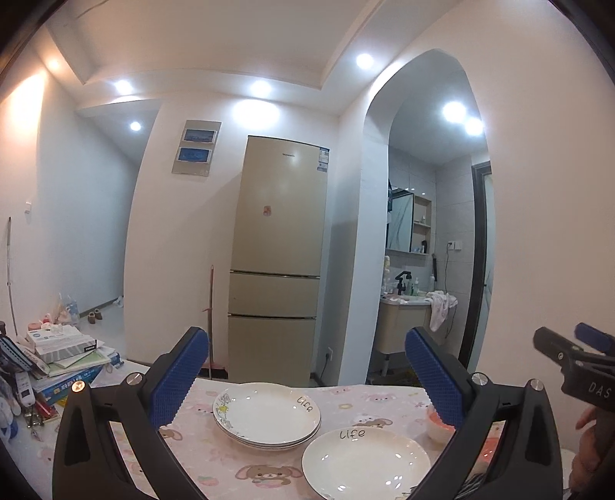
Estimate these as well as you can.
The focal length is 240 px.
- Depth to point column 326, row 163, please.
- 1.39m.
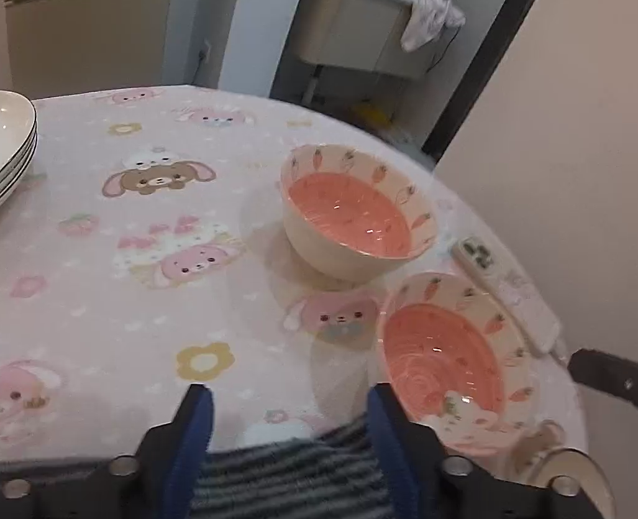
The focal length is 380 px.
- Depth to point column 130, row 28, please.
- 0.91m.
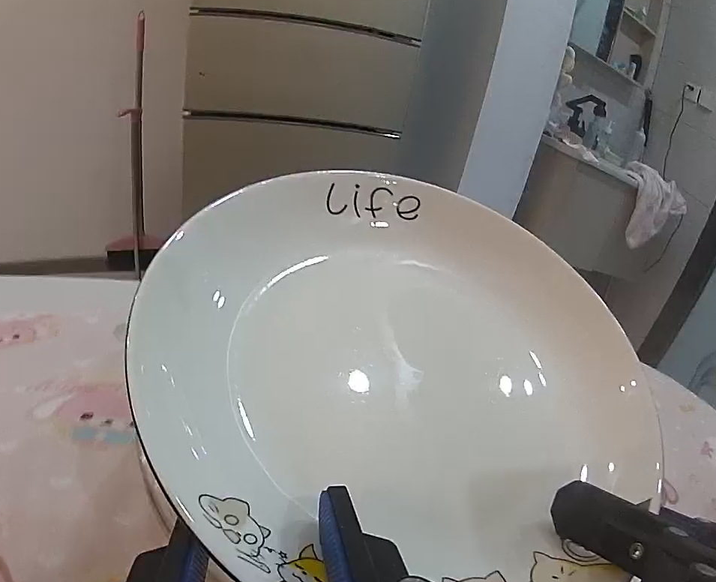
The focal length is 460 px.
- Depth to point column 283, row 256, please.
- 0.20m.
